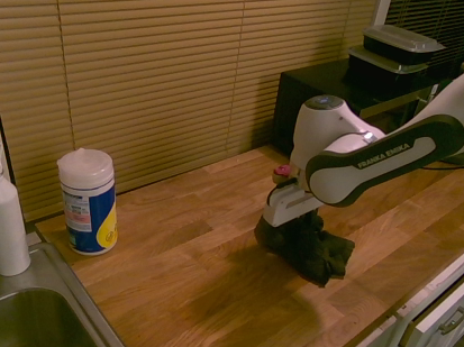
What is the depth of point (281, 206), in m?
0.87
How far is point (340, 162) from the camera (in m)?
0.69
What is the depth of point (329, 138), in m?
0.79
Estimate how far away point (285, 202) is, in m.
0.87
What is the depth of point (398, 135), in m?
0.63
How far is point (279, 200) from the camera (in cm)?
85.8
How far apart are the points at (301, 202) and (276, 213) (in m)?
0.06
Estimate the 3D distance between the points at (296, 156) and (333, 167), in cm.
15.2
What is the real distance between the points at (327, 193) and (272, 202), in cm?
16.8
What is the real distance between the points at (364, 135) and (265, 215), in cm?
25.0
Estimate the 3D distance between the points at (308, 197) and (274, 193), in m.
0.09
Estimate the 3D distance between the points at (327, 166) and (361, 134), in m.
0.11
